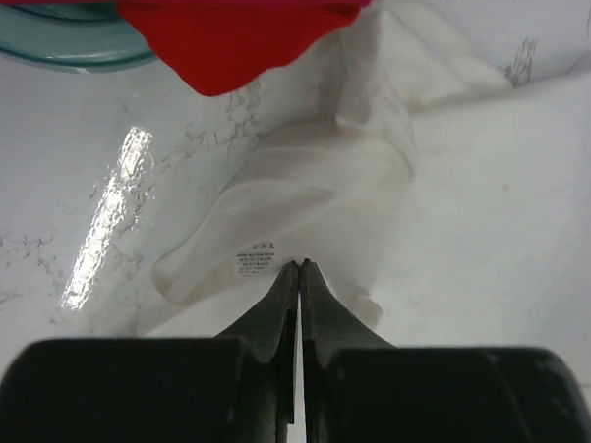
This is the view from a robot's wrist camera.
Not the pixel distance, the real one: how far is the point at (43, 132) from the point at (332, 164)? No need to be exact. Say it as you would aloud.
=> Sixteen centimetres.
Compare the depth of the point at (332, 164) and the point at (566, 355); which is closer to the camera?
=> The point at (332, 164).
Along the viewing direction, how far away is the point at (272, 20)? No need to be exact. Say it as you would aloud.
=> Fourteen centimetres.
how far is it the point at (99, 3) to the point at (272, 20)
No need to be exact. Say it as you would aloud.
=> Six centimetres.
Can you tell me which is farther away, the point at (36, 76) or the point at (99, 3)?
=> The point at (36, 76).
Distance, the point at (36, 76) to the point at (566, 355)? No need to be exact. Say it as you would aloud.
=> Forty-seven centimetres.
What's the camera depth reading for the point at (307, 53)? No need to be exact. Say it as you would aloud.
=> Twenty-four centimetres.
